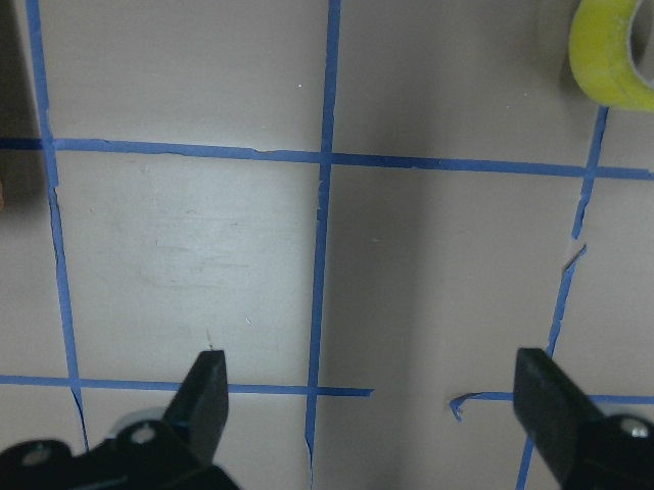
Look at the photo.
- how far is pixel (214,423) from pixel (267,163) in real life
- 32.1 centimeters
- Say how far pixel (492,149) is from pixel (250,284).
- 25.3 centimeters
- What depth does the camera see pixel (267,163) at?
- 42.0 centimeters
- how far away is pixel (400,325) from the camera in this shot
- 45.8 centimeters
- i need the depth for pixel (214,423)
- 12.3 centimeters
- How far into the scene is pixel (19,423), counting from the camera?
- 47.5 centimeters
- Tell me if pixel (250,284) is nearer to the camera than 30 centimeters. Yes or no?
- no
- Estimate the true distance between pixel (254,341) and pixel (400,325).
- 14.2 centimeters
